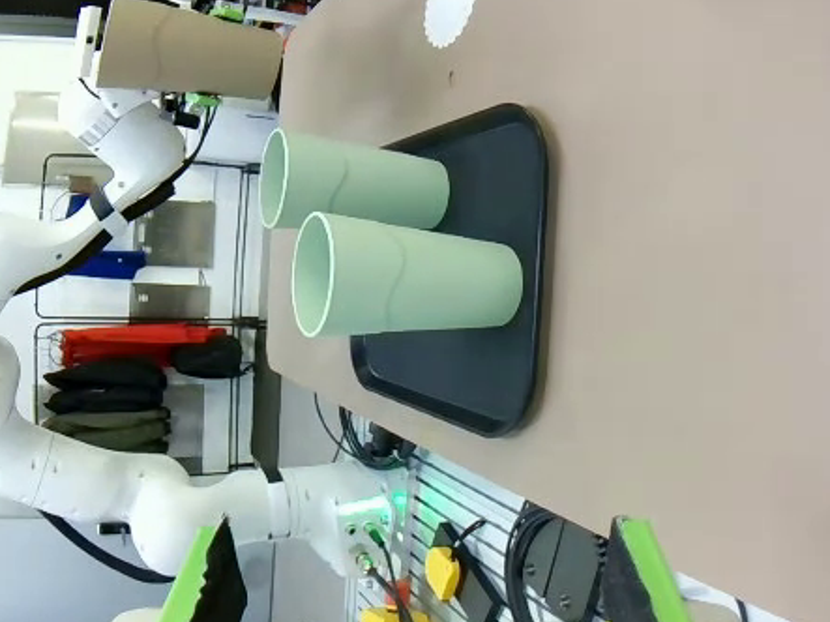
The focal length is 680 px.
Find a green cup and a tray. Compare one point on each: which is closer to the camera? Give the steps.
Green cup: at (368, 276), depth ≈ 44.1 cm
Tray: at (467, 377), depth ≈ 58.3 cm
Depths: 44.1 < 58.3
Closer: green cup
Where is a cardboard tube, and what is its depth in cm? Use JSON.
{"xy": [160, 45], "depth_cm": 51.3}
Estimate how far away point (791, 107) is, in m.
0.30
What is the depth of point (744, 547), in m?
0.33
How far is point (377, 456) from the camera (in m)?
1.00
